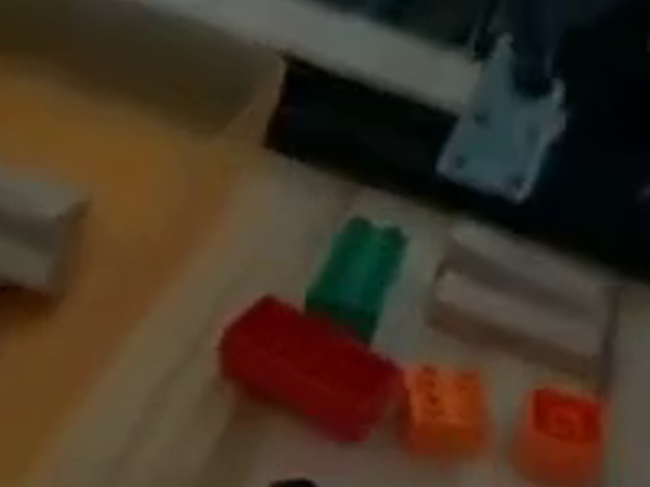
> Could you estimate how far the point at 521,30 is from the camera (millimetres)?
662
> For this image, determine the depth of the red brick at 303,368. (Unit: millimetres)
406
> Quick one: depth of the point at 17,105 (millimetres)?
551
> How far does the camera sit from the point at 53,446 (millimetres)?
381
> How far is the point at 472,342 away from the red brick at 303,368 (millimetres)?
96
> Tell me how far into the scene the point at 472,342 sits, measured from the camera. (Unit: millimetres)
467
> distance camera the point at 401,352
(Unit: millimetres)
453
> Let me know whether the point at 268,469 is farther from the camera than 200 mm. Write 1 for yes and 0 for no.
1
